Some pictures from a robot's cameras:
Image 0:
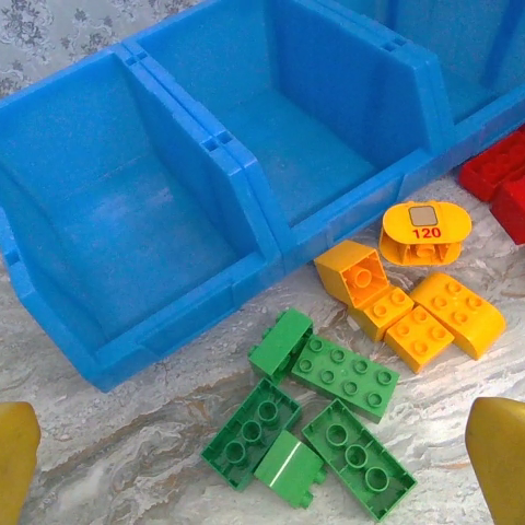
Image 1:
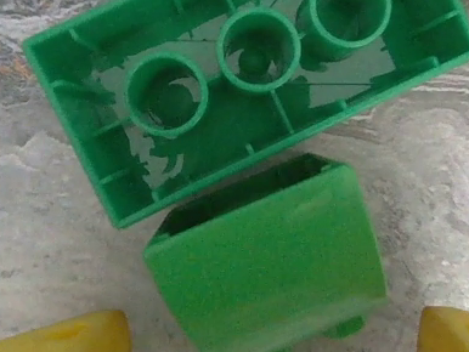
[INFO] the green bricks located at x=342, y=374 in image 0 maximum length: 6.3 centimeters
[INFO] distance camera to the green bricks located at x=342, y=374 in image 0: 28.1 centimeters
